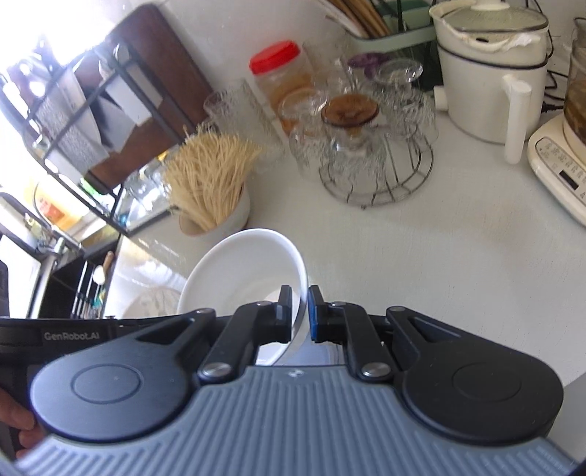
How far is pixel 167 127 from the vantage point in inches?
15.14

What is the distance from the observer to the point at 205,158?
0.372m

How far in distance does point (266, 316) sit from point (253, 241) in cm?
9.4

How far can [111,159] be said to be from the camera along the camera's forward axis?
0.505 m

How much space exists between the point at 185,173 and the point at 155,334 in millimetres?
348

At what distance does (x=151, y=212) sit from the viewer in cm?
53.7

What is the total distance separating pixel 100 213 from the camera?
0.495 meters

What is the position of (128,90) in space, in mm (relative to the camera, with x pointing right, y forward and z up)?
(-265, 325, 211)

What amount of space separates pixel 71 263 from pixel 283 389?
3.477 ft

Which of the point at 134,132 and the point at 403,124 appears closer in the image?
the point at 403,124

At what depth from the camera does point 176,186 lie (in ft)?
1.235

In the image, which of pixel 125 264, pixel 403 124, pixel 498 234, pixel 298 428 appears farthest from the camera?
pixel 125 264

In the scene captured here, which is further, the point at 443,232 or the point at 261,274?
the point at 443,232

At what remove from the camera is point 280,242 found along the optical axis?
169mm

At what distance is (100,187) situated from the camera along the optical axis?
1.733ft

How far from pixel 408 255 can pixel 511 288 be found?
0.127 metres

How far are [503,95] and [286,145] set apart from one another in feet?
1.245

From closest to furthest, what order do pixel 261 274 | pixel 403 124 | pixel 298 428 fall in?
pixel 298 428 < pixel 261 274 < pixel 403 124

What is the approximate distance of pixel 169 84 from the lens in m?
0.413

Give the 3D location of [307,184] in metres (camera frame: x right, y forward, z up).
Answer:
(0.016, 0.414, 0.063)

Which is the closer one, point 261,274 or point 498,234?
point 261,274

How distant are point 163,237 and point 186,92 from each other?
0.288 m

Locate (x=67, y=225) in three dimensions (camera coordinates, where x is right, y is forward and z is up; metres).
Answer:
(-0.833, 0.719, -0.003)
